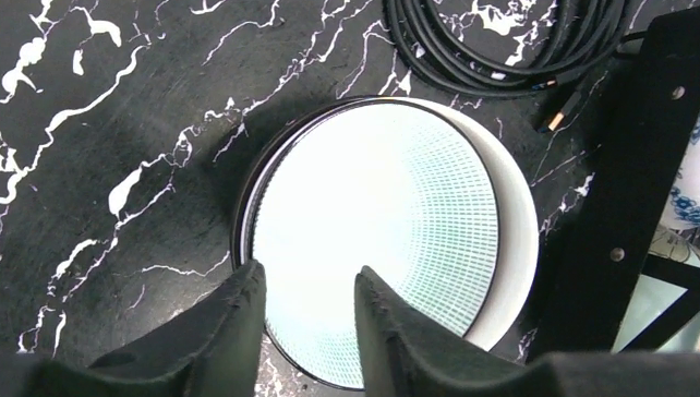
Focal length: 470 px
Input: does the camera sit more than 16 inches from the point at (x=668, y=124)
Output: Nope
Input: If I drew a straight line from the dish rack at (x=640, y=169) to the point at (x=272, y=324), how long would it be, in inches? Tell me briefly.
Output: Best guess: 9.1 inches.
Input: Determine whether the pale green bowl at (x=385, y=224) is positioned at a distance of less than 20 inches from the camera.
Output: Yep
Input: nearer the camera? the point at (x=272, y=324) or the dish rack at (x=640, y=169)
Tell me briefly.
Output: The point at (x=272, y=324) is closest.
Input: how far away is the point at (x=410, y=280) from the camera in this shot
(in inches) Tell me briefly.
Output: 7.7 inches.
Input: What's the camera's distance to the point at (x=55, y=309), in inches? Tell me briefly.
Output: The depth is 8.8 inches.
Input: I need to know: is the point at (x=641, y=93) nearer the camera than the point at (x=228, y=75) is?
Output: Nope
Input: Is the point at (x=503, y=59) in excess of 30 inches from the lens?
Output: Nope
